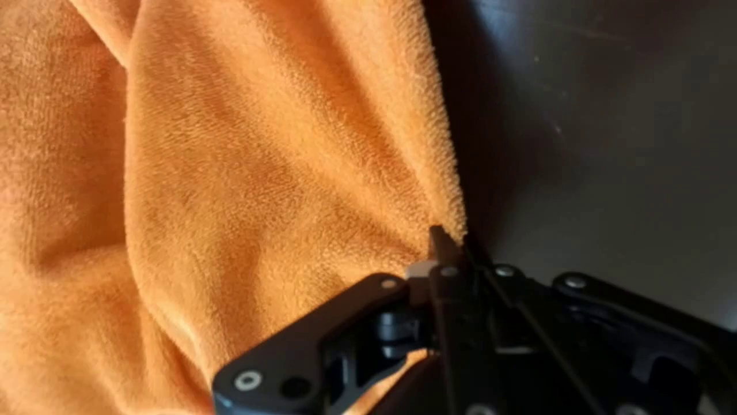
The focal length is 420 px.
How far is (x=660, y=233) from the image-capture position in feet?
0.61

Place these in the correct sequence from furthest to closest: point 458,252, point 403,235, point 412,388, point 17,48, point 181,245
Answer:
point 17,48 → point 181,245 → point 403,235 → point 458,252 → point 412,388

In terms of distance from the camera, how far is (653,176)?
0.18 meters

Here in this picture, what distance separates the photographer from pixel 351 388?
0.11m

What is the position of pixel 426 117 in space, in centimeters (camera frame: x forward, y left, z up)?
(15.5, -2.0, 3.4)

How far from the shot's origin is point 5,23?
0.725 feet

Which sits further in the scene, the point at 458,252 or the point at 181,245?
the point at 181,245

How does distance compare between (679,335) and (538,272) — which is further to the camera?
(538,272)

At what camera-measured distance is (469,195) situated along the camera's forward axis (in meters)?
0.21

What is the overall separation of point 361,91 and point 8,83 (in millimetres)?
182

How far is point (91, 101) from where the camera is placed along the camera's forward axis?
0.23 m

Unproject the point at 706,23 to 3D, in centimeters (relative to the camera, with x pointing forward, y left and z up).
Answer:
(15.0, -11.9, 6.6)

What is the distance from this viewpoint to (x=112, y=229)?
222mm

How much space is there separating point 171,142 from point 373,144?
0.10 m

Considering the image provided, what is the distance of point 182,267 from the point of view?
19.5 centimetres

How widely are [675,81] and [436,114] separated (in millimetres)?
93

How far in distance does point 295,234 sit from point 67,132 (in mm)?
133

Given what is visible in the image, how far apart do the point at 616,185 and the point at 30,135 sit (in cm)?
27.8

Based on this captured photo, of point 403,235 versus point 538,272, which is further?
point 538,272

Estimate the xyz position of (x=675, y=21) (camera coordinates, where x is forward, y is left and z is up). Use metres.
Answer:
(0.153, -0.110, 0.068)

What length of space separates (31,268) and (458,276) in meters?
0.20

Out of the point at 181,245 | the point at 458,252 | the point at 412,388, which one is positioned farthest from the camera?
the point at 181,245

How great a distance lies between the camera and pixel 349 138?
180 mm
